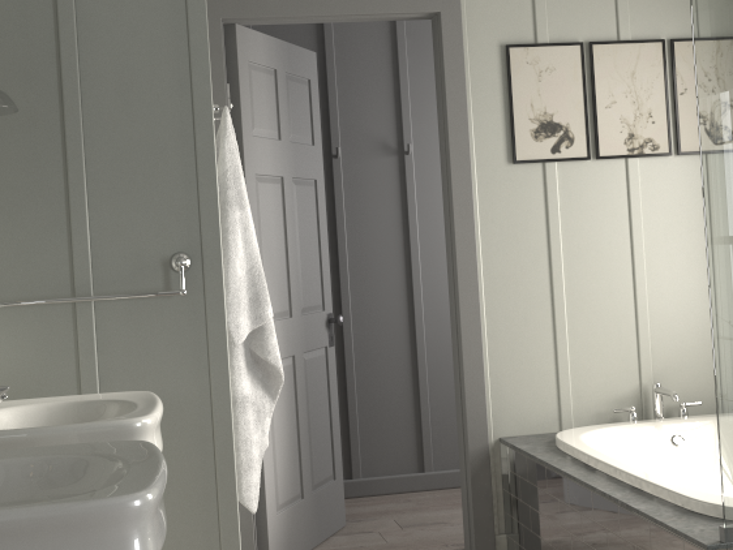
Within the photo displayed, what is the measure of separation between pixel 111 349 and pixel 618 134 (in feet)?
7.52

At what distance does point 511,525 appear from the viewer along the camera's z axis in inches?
173

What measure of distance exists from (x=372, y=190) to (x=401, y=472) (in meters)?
1.40

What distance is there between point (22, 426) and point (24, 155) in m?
0.79

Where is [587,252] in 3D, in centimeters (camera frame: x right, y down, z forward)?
(86, -9, 453)

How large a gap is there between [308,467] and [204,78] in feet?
6.70

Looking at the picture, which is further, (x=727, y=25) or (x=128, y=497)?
(x=727, y=25)

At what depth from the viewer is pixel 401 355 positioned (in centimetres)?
575

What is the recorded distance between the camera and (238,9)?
13.9 ft

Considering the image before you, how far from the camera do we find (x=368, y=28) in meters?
5.69

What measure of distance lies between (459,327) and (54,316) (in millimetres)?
1754

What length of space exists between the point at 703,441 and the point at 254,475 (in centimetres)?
187

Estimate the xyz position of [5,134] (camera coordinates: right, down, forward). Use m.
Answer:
(-0.99, -0.39, 3.14)

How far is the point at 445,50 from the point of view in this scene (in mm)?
4394

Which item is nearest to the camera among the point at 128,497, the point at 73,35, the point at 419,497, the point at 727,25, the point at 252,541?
the point at 128,497

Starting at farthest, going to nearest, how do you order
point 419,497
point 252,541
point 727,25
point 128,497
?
point 419,497 → point 252,541 → point 727,25 → point 128,497

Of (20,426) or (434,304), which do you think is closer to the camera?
(20,426)

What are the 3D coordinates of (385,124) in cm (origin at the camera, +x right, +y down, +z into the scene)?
(9, -75, 571)

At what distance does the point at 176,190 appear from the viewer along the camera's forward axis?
10.6ft

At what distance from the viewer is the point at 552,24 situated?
177 inches

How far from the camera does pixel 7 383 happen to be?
3153 millimetres

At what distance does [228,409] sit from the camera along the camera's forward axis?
10.7ft

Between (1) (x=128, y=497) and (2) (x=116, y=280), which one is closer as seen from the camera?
(1) (x=128, y=497)
